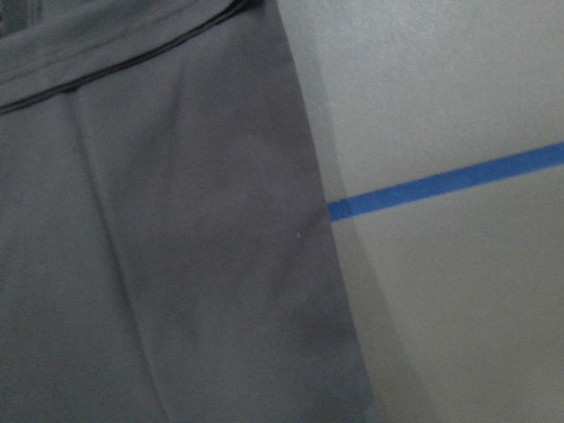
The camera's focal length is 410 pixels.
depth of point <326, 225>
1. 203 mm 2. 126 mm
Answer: 1
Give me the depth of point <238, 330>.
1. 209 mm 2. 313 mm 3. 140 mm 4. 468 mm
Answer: 1
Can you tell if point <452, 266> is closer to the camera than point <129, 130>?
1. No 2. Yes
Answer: 2
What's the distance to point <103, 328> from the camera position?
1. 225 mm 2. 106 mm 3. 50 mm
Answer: 1
